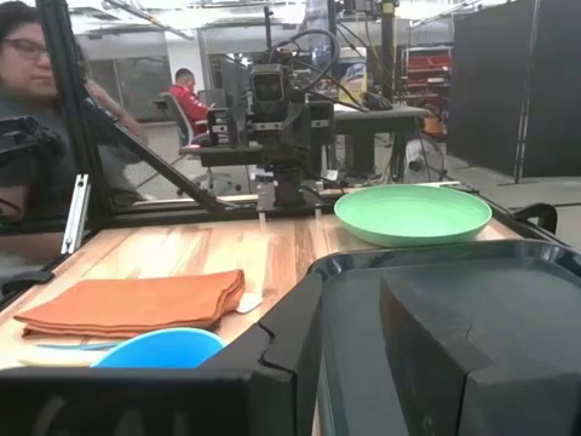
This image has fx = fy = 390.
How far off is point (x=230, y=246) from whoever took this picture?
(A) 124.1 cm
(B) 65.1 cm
(B)
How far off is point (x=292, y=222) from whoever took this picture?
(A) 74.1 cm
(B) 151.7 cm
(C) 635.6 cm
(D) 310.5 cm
(A)
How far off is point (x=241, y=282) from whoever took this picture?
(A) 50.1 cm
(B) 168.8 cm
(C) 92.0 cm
(A)
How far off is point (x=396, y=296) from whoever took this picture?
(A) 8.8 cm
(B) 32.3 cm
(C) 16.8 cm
(A)
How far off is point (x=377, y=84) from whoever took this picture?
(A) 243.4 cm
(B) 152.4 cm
(B)
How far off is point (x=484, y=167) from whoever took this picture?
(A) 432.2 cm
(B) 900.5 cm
(A)
